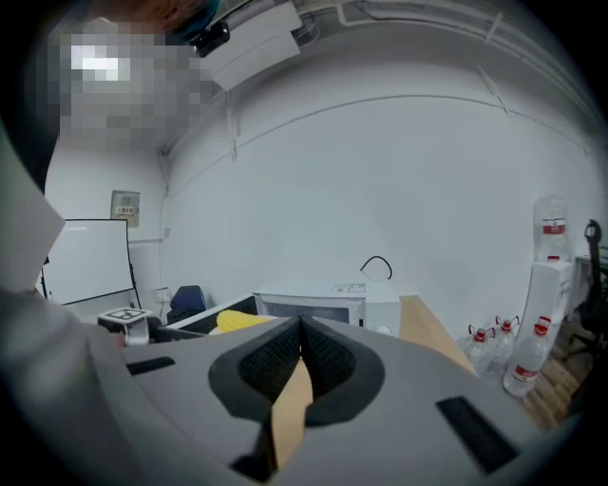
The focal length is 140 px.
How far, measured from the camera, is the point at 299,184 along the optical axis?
3.010 ft

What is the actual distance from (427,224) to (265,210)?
1.049 metres

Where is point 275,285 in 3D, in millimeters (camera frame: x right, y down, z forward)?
(-101, 149, 481)

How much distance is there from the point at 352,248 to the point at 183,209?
195.2 cm

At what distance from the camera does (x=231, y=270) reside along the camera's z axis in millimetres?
1177

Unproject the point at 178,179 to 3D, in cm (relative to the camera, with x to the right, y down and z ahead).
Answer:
(-177.6, -88.4, 154.0)

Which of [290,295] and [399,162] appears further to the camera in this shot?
[399,162]

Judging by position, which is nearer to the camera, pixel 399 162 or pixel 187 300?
pixel 399 162

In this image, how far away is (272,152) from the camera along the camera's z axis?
98.3 cm

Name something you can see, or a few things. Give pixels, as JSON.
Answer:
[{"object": "whiteboard", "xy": [88, 255]}]

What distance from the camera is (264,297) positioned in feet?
1.358

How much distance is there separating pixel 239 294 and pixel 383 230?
121.6 centimetres

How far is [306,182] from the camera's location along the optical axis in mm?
901

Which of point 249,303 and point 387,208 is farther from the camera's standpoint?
point 387,208

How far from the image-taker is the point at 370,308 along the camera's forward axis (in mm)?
278

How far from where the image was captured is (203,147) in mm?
1302

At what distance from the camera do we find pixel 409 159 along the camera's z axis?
0.668 m

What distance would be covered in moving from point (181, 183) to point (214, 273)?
52.67 inches
